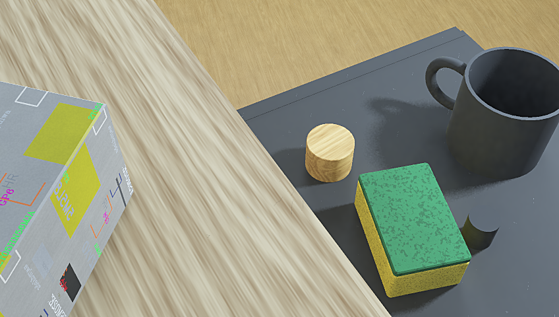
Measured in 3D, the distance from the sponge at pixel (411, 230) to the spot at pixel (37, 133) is 30.9 centimeters.
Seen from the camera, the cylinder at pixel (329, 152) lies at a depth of 53.5 centimeters.
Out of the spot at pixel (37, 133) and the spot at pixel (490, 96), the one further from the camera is the spot at pixel (490, 96).
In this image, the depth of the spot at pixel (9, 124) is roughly 24.7 centimeters.
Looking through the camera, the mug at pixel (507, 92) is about 58.6 centimeters away.
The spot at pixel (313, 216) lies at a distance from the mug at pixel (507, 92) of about 36.2 centimeters.
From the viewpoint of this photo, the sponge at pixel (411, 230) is 47.6 centimeters away.
